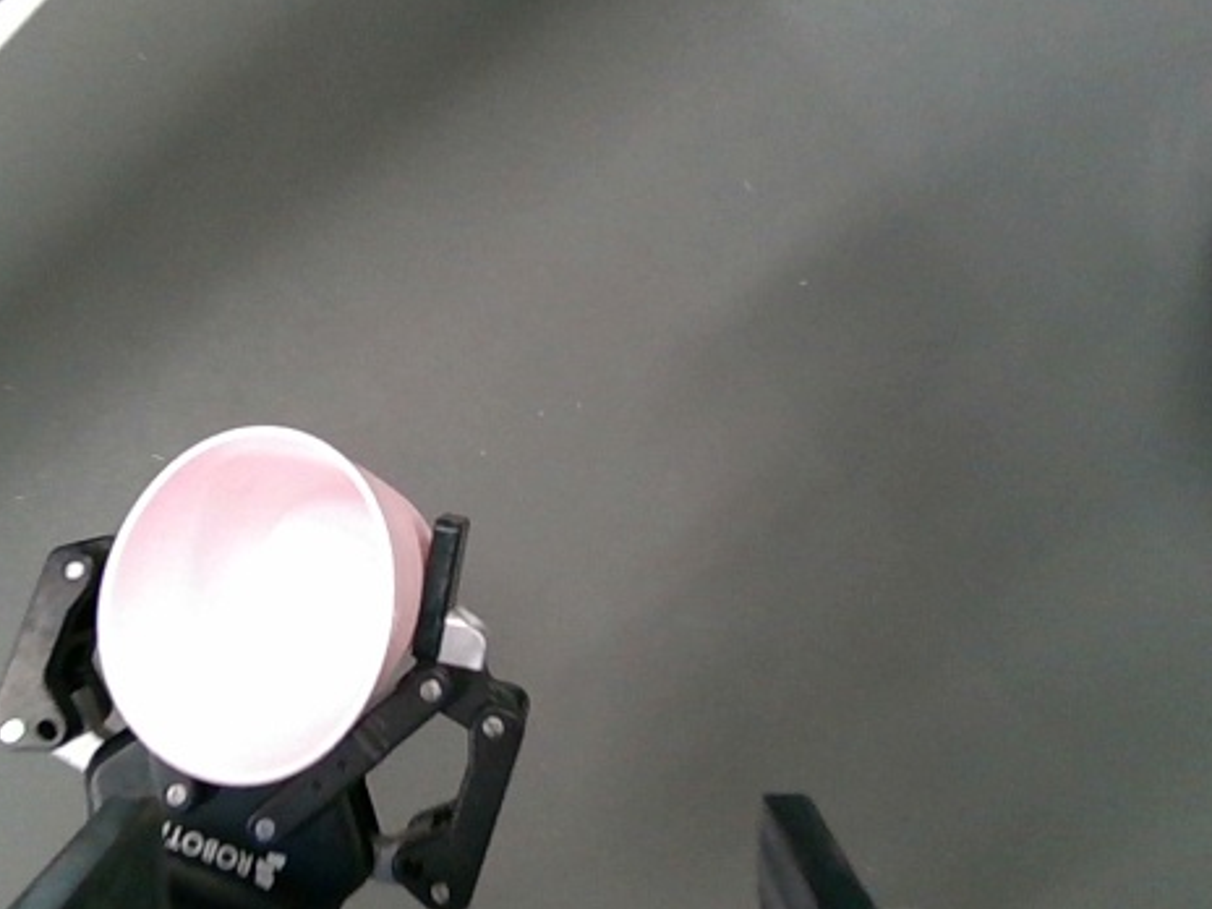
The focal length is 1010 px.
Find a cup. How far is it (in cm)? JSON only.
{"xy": [267, 562], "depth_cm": 27.5}
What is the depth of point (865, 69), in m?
0.534
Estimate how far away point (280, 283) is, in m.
0.603
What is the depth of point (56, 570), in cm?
26.7
